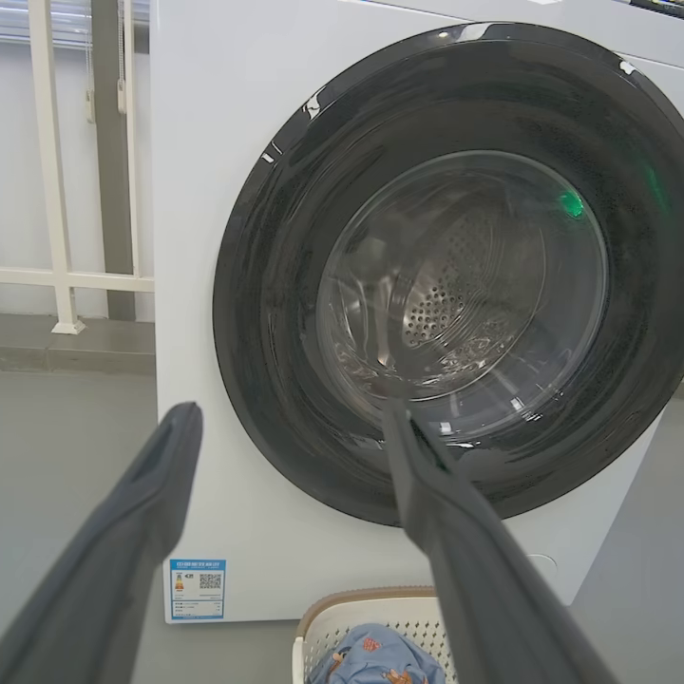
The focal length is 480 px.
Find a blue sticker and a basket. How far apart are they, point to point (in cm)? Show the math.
Blue sticker: at (199, 576), depth ≈ 52.3 cm
Basket: at (397, 606), depth ≈ 51.1 cm
Difference across the image ≈ 21.9 cm
Depth difference = 52.3 − 51.1 = 1.2 cm
Total distance = √(difference across the image² + depth difference²) = √(21.9² + 1.2²) = 21.9 cm
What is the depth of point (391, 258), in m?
0.448
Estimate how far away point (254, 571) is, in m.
0.531
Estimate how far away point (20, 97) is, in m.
0.958
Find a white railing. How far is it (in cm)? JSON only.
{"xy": [55, 276], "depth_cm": 101.4}
